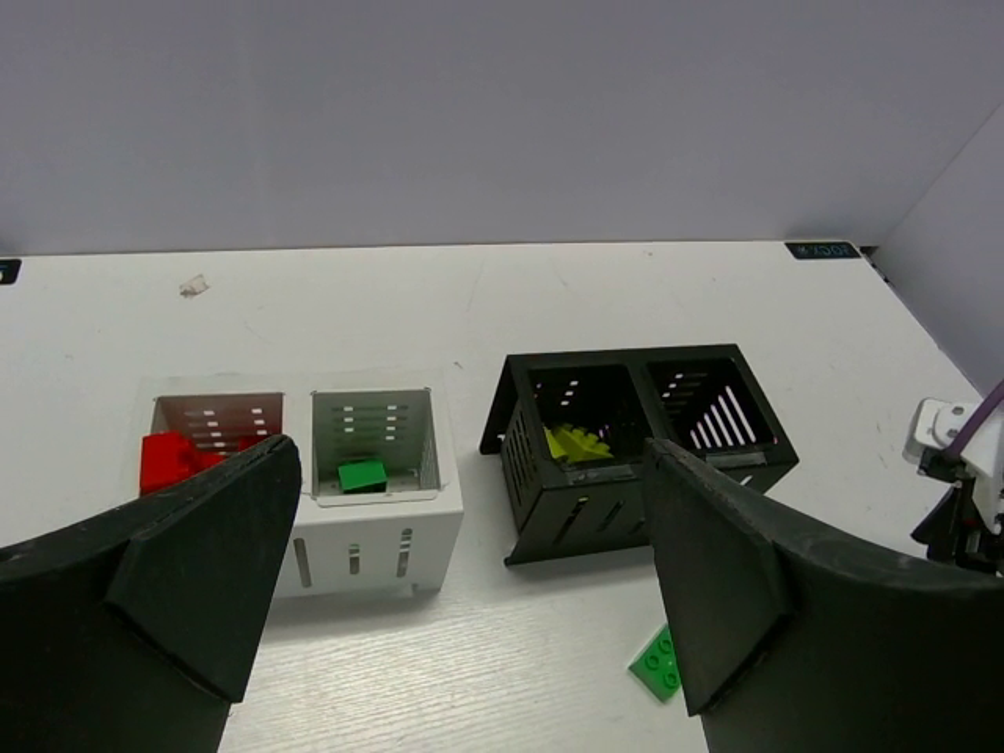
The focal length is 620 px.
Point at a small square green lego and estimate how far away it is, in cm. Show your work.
Position in the image: (361, 477)
Opposite edges: (339, 477), (386, 475)
Size in the image = sqrt((386 - 339)^2 + (477 - 475)^2) = 47 px
Actual size: about 3.3 cm
Distance from the camera = focal length * actual size / size in the image = 620 * 3.3 / 47 = 43.5 cm
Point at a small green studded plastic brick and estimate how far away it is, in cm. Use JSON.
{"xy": [653, 667], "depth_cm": 42.8}
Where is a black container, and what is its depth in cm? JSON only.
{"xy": [698, 399], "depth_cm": 50.5}
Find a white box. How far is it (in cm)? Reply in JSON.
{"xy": [388, 540], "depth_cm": 37.2}
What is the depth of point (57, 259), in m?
0.583
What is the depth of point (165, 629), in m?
0.089
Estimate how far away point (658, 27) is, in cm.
54.3
